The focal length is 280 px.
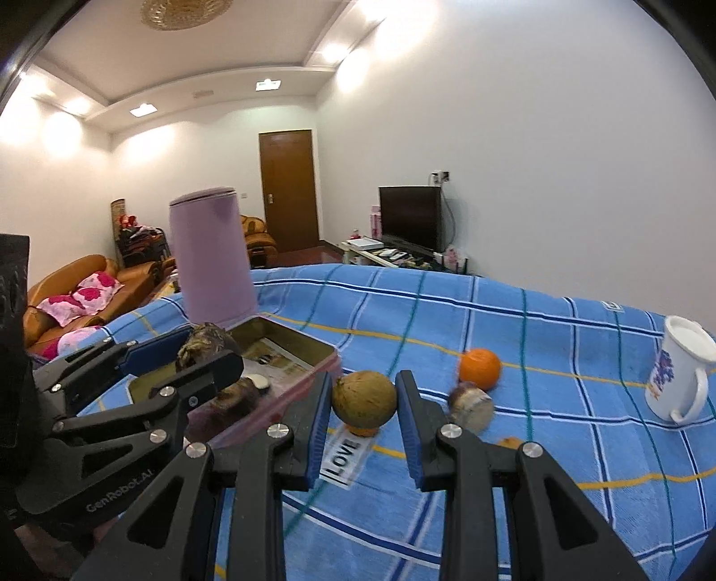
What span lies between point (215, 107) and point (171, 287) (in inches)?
133.98

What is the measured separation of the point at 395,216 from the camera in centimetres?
209.0

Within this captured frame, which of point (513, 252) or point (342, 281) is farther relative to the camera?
point (513, 252)

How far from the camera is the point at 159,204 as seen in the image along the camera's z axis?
3195 millimetres

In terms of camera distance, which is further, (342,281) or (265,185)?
(265,185)

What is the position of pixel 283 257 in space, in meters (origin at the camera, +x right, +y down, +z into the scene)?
(-1.188, -0.777, 4.038)

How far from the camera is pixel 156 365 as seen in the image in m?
0.132

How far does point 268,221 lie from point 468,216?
11.158ft

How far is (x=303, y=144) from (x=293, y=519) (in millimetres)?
4742

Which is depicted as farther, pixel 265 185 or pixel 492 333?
pixel 265 185

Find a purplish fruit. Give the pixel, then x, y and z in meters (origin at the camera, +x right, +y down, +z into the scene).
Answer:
(471,408), at (0.090, 0.082, 0.200)

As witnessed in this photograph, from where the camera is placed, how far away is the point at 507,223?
1.314 m

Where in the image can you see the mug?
(680, 371)

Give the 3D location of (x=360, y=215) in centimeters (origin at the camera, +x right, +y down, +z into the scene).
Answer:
(-0.4, -104.8, 299.8)

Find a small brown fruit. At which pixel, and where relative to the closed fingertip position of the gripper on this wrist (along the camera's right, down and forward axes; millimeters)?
(365, 399), offset (1, 0, -25)

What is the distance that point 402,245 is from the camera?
208.9 cm

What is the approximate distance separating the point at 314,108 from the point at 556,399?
4961 millimetres

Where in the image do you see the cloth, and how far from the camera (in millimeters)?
(560, 447), 170 millimeters

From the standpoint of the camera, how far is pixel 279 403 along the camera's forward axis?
0.676ft

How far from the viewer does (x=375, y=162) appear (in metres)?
2.443

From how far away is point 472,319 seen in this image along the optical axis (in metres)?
0.344
